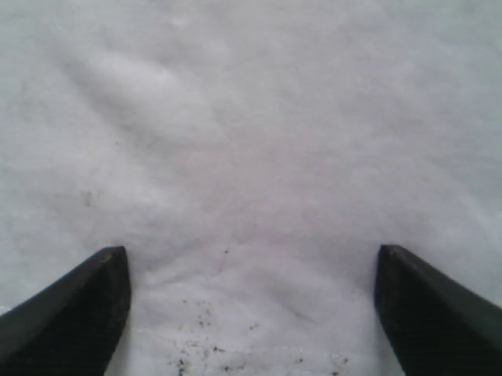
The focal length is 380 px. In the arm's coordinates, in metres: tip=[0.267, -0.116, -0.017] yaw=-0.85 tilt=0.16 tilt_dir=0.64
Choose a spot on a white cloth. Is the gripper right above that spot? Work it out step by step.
White cloth: pixel (248, 142)
Where the gripper would land: (254, 273)
Error right in the picture ≈ -0.002 m
Error up in the picture ≈ 0.040 m
Picture right, in the arm's axes = (cos(yaw), sin(yaw)) = (cos(-0.85), sin(-0.85)) = (0.660, -0.751)
Picture up, in the arm's axes = (-sin(yaw), cos(yaw)) = (0.751, 0.660)
Move = error right × picture right + error up × picture up = -0.002 × (0.660, -0.751) + 0.040 × (0.751, 0.660) = (0.029, 0.028) m
New position = tip + move = (0.267, -0.116) + (0.029, 0.028) = (0.296, -0.088) m
Length of the move = √(0.029² + 0.028²) = 0.040 m
Lined up (within 0.02 m)? 0.040 ≥ 0.02, so no
